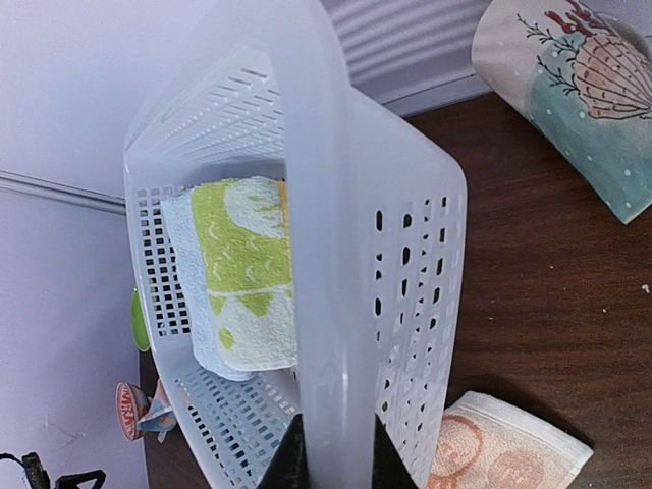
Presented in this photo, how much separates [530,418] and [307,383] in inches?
7.80

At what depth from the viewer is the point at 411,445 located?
135mm

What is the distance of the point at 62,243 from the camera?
0.568m

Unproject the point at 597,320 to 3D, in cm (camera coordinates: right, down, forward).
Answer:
(17.0, 5.0, 17.1)

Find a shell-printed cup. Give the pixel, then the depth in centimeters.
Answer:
(571, 97), 13.4 centimeters

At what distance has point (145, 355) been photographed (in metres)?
0.594

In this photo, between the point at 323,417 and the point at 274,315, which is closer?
the point at 323,417

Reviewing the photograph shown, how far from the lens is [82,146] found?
16.04 inches

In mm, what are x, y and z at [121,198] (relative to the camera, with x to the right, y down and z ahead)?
(-452, -96, 649)

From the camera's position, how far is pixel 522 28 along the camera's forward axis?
14.3cm

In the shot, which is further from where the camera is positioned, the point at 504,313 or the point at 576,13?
the point at 504,313

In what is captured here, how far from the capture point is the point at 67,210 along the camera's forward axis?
582 mm

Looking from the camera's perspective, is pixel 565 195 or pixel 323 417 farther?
pixel 565 195

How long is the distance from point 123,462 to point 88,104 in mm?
732

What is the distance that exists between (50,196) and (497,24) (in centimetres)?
77.5

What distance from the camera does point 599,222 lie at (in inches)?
7.04

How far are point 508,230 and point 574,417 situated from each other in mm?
138

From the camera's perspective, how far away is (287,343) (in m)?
0.223
